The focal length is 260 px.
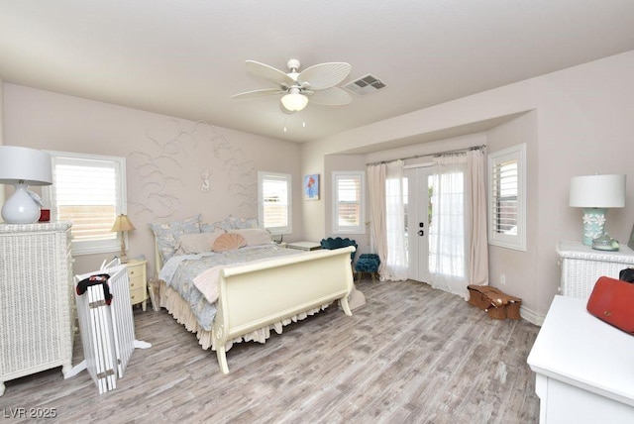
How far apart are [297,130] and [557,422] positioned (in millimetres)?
4529

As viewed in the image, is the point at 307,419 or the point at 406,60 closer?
the point at 307,419

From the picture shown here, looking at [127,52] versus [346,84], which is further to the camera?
[346,84]

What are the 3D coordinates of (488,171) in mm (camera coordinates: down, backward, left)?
(-562, -3633, -2409)

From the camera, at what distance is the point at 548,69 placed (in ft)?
8.79

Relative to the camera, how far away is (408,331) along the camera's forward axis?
2.87m

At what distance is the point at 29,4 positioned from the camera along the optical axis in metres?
1.76

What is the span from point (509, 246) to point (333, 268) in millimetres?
2287

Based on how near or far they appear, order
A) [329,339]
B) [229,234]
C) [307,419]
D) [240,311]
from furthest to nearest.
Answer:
[229,234] → [329,339] → [240,311] → [307,419]

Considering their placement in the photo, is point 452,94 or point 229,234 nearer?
point 452,94

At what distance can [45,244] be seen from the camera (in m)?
2.03

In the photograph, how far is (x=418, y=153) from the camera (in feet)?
14.6

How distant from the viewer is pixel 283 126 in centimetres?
442

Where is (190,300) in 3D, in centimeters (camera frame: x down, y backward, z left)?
(88, -256, 125)

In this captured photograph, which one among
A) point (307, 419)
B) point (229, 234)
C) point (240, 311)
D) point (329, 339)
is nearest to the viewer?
point (307, 419)

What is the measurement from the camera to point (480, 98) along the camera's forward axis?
3195mm

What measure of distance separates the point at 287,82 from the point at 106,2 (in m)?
1.29

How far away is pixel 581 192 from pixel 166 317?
4.58 meters

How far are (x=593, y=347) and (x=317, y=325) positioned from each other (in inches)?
94.7

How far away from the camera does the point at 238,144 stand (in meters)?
4.70

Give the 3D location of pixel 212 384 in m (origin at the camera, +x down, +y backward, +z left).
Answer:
(1.36, -2.04, 0.82)

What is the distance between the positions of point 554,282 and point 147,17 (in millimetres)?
4518

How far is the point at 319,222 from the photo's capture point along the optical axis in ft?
17.5
